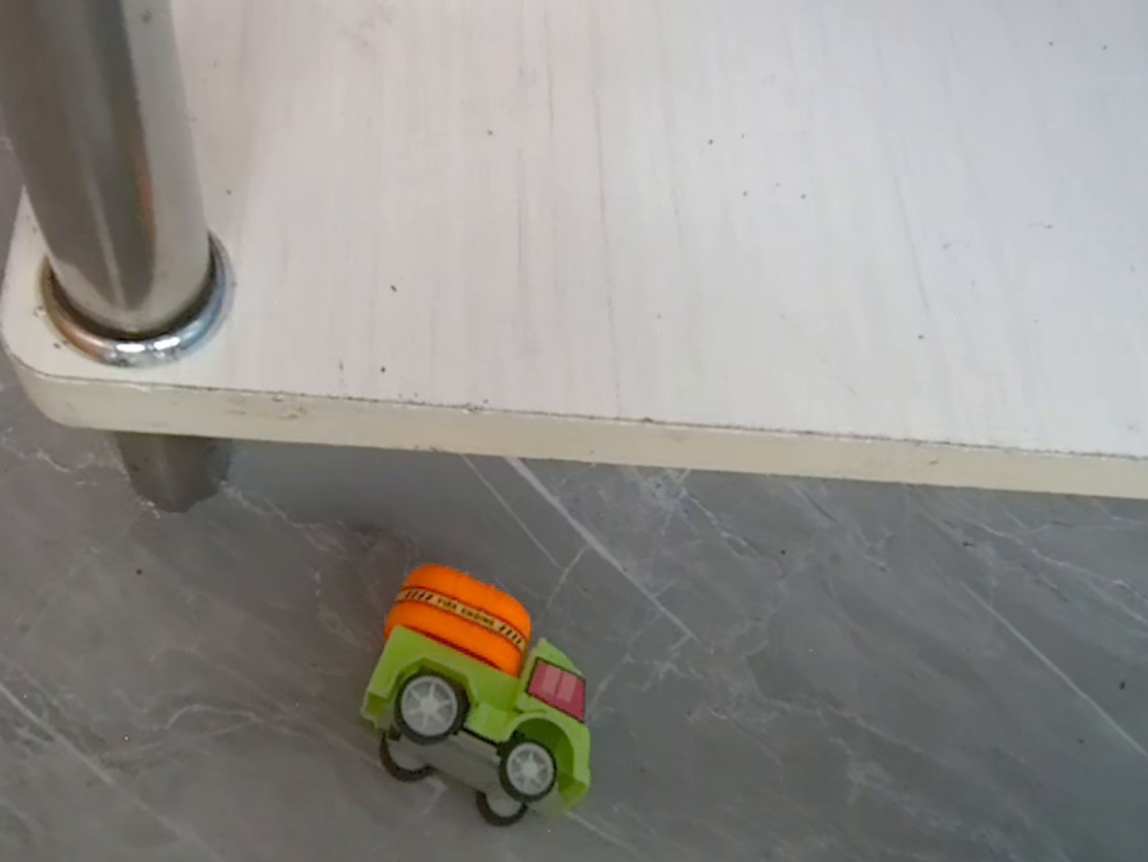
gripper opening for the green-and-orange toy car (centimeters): 4
